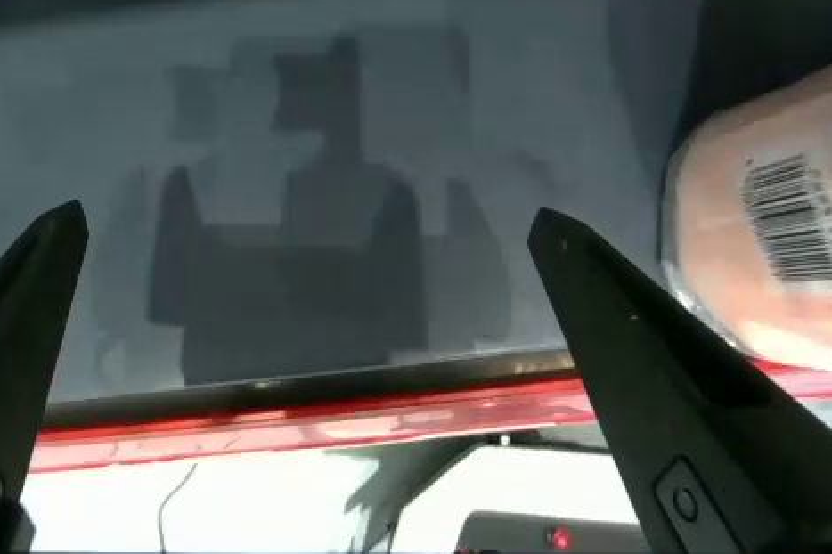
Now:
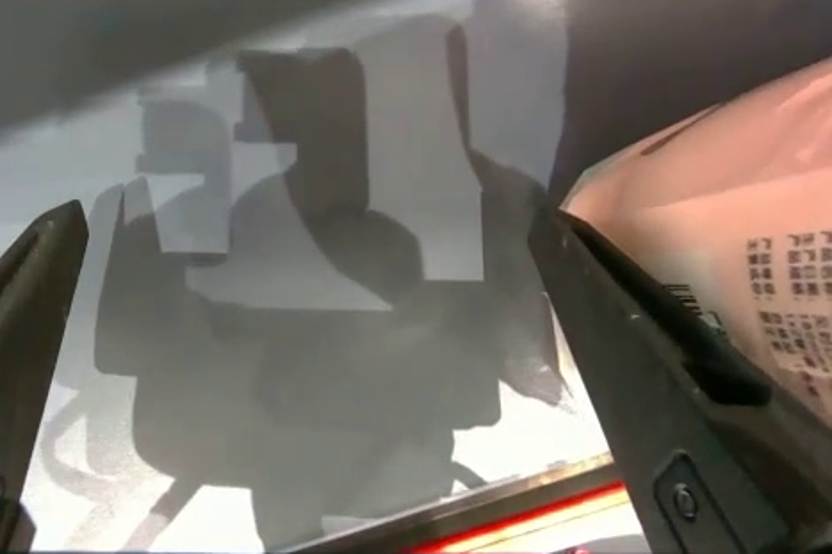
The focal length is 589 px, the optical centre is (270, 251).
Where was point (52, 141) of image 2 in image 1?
out of view
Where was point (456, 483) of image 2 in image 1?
hidden
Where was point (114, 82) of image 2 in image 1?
out of view
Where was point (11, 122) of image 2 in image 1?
out of view
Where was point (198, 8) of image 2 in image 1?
out of view
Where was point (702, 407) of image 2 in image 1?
on the gripper
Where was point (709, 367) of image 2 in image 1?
on the gripper
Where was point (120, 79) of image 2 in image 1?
out of view
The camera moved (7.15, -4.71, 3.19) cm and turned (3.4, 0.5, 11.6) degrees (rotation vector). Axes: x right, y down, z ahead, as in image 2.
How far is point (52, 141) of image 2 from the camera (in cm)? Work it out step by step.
In image 1: out of view, so can't triangulate
Depth by eye ≈ 17.2 cm
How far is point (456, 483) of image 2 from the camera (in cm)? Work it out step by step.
In image 1: hidden, so can't triangulate
Depth by eye ≈ 14.6 cm
